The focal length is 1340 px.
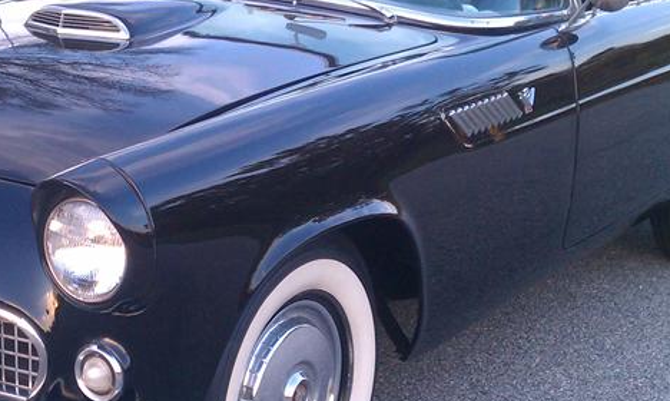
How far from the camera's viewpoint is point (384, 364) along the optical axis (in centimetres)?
409

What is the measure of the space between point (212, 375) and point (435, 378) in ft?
4.92

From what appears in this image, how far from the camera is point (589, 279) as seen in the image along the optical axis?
16.4ft

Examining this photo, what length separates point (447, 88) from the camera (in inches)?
130

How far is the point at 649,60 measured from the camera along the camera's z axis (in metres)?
4.21

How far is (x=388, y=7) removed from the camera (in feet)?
12.5

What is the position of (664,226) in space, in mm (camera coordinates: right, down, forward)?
(1201, 95, 5059)

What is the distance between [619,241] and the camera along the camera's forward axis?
5.45 meters

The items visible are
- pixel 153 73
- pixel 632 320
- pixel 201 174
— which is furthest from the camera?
pixel 632 320

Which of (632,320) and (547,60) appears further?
(632,320)

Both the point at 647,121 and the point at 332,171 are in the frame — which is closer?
the point at 332,171

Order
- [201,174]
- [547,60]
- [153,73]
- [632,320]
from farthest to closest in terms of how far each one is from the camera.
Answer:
[632,320] → [547,60] → [153,73] → [201,174]

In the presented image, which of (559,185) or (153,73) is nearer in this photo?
(153,73)

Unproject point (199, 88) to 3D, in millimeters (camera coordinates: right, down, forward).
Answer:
(-306, -254, 3015)

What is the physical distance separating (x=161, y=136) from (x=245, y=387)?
556mm

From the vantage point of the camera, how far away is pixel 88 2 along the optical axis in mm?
3742

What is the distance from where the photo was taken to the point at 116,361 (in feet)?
8.20

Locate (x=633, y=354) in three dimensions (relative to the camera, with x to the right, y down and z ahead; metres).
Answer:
(0.92, 0.47, 4.27)

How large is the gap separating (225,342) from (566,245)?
1565mm

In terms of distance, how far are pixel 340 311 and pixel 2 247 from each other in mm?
841

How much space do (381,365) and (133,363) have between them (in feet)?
5.43

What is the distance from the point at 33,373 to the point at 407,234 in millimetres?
984

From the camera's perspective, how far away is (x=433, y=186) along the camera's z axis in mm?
3197
